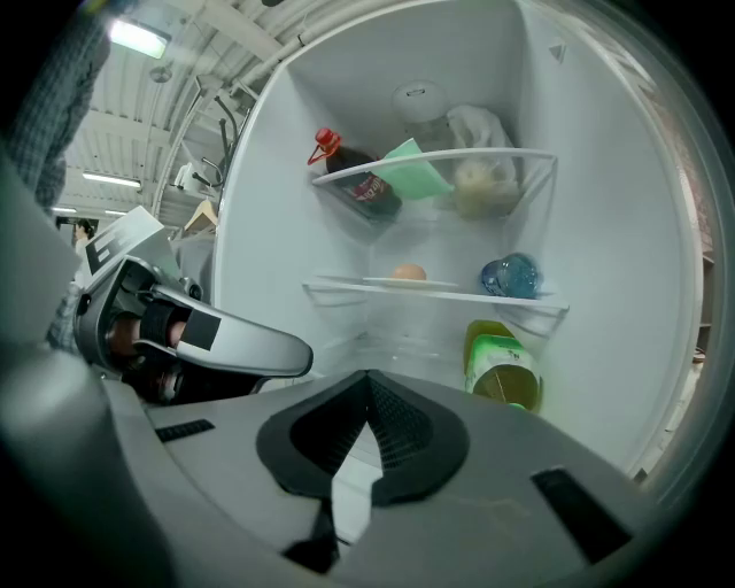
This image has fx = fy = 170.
Find the distance between point (223, 371) and the camera. Answer in cm. No need to be exact. Leave out the unit.
Answer:
7
Work out how far the dark sauce bottle is from the camera's viewpoint. Answer in cm. No need to be exact. Leave out the unit.
Answer:
31
distance from the egg at (408, 273) to point (261, 353), in cm? No need to be exact. Leave out the unit.
Answer:
22
